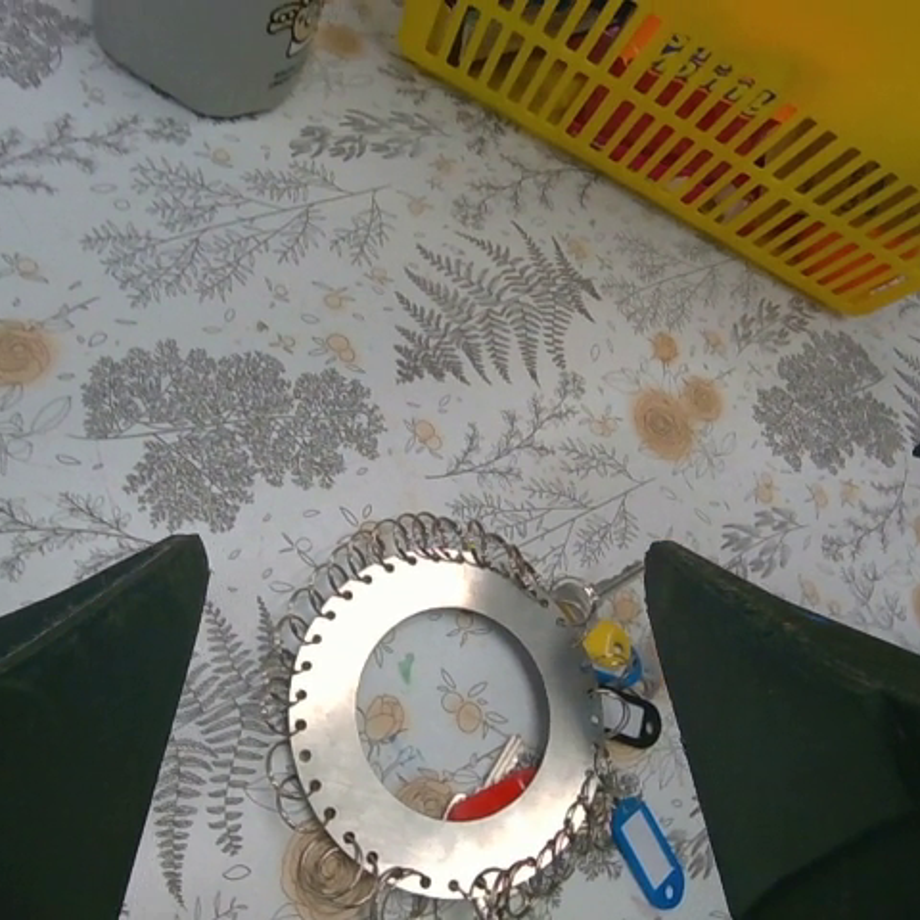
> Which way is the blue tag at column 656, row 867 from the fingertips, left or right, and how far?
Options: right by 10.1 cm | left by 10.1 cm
right by 10.1 cm
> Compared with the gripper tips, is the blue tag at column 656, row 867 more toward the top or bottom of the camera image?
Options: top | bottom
bottom
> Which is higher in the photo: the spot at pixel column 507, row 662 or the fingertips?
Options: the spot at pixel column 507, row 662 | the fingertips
the fingertips
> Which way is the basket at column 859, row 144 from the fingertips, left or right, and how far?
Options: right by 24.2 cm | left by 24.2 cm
right by 24.2 cm
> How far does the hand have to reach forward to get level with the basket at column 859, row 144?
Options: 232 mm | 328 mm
328 mm
